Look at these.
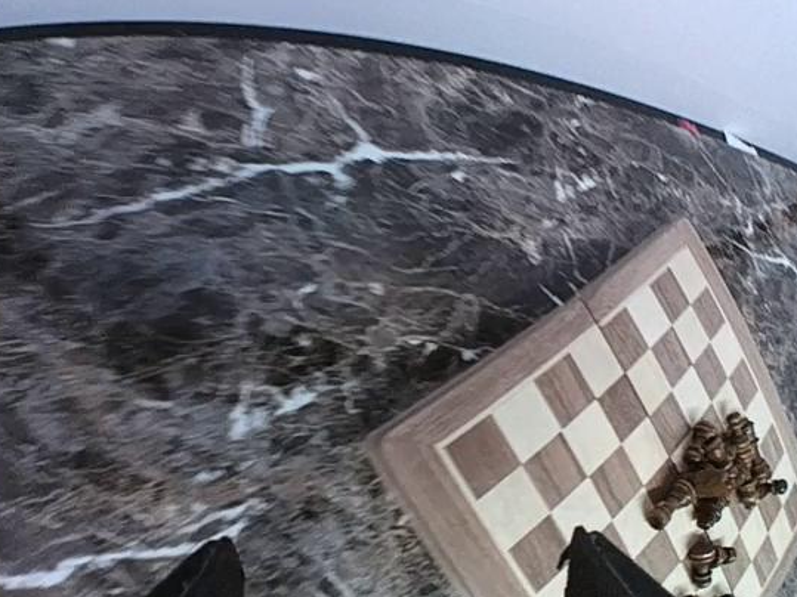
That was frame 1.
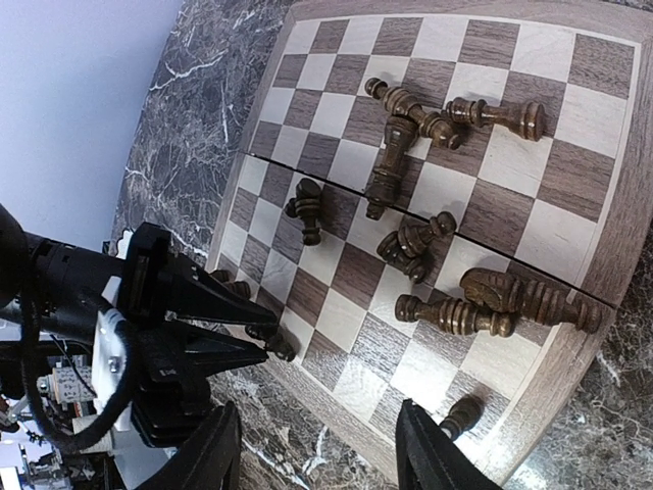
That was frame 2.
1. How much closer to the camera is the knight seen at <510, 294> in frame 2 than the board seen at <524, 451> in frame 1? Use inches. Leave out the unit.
4.3
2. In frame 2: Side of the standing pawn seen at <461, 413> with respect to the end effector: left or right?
right
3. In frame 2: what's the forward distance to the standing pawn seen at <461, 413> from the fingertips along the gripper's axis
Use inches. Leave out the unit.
1.2
